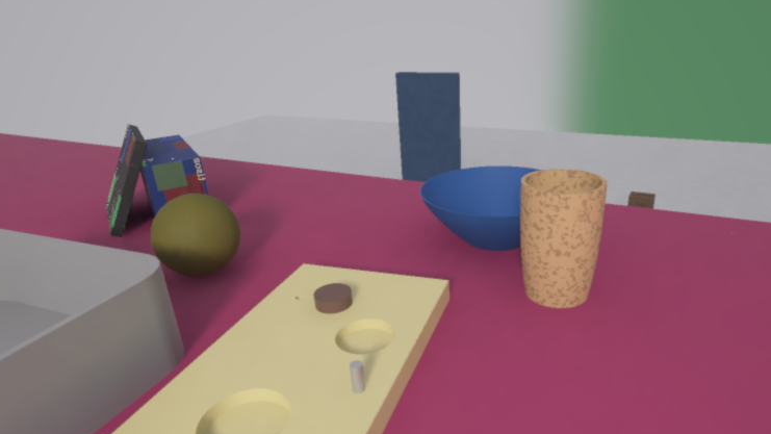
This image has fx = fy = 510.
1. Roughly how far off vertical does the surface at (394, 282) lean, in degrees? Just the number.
90
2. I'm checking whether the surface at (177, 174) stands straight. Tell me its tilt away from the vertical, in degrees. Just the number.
0
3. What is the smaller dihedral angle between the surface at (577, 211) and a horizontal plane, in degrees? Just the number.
90
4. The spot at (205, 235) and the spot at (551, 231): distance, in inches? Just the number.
8
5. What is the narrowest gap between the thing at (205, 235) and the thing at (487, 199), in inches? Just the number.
5
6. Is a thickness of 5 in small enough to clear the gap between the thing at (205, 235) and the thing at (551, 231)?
yes
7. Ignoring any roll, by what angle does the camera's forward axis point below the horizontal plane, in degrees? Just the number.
22
